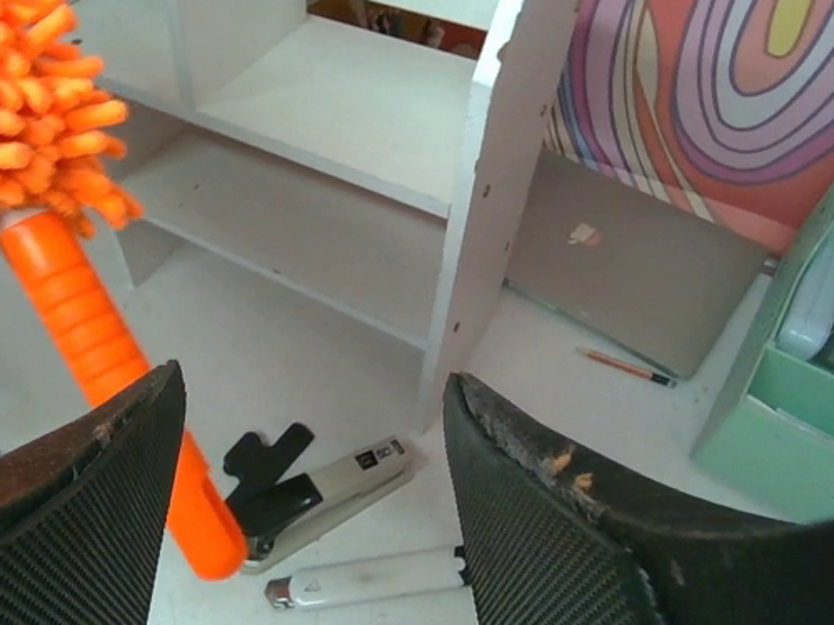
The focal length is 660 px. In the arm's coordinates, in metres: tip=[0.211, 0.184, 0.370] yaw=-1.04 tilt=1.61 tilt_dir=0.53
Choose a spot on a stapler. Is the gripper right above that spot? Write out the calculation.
Stapler: pixel (284, 515)
Spot straight below the gripper: below the image
Gap right in the image ≈ -0.032 m
Gap up in the image ≈ 0.108 m
Image right, in the arm's axes = (cos(yaw), sin(yaw)) = (cos(-1.04), sin(-1.04)) = (0.506, -0.862)
Image up, in the arm's axes = (-sin(yaw), cos(yaw)) = (0.862, 0.506)
Move = gap right · image right + gap up · image up = -0.032 · (0.506, -0.862) + 0.108 · (0.862, 0.506) = (0.077, 0.082) m
New position = tip + move = (0.211, 0.184) + (0.077, 0.082) = (0.288, 0.266) m
Length of the move = √(0.077² + 0.082²) = 0.112 m
Lined up (within 0.02 m)? 0.112 ≥ 0.02, so no
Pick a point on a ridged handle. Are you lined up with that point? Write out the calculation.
Ridged handle: pixel (44, 252)
Spot straight below the gripper: below the image
Gap right in the image ≈ -0.088 m
Gap up in the image ≈ 0.066 m
Image right, in the arm's axes = (cos(yaw), sin(yaw)) = (cos(-1.04), sin(-1.04)) = (0.506, -0.862)
Image up, in the arm's axes = (-sin(yaw), cos(yaw)) = (0.862, 0.506)
Move = gap right · image right + gap up · image up = -0.088 · (0.506, -0.862) + 0.066 · (0.862, 0.506) = (0.012, 0.109) m
New position = tip + move = (0.211, 0.184) + (0.012, 0.109) = (0.223, 0.293) m
Length of the move = √(0.012² + 0.109²) = 0.110 m
Lined up (within 0.02 m)? 0.110 ≥ 0.02, so no
